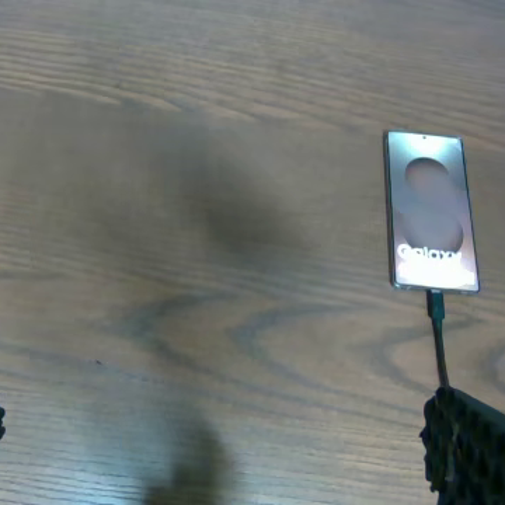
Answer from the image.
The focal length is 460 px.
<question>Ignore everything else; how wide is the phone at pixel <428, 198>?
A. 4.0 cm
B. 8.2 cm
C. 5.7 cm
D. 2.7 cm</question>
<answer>B</answer>
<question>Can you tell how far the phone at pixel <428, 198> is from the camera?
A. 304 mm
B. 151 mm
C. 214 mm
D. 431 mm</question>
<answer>D</answer>
